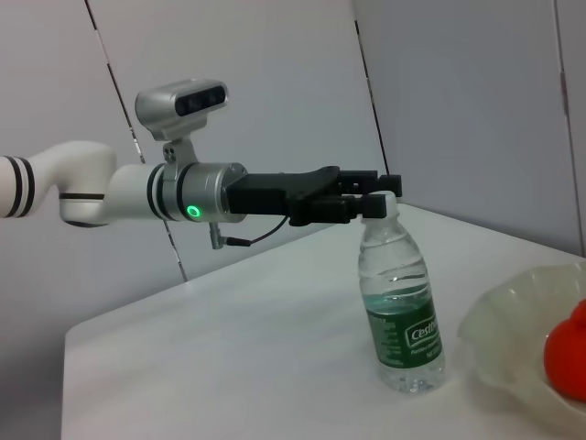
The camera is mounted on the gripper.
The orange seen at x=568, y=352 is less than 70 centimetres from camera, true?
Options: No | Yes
Yes
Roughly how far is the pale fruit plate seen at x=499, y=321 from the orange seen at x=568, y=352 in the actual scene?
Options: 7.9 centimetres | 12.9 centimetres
7.9 centimetres
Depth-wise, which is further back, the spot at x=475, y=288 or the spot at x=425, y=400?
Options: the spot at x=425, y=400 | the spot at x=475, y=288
the spot at x=475, y=288
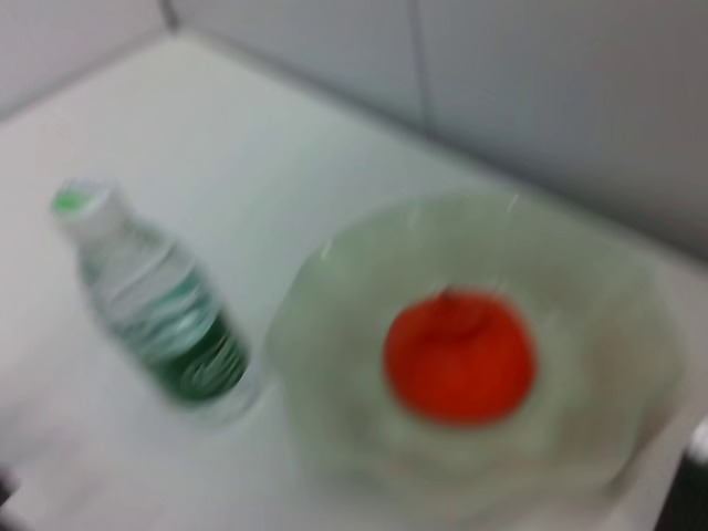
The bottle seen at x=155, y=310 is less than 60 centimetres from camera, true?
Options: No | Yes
Yes
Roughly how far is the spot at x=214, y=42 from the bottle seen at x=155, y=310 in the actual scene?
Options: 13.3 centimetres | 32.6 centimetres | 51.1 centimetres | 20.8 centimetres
51.1 centimetres
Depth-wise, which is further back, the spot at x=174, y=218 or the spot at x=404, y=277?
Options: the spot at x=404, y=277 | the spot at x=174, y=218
the spot at x=174, y=218
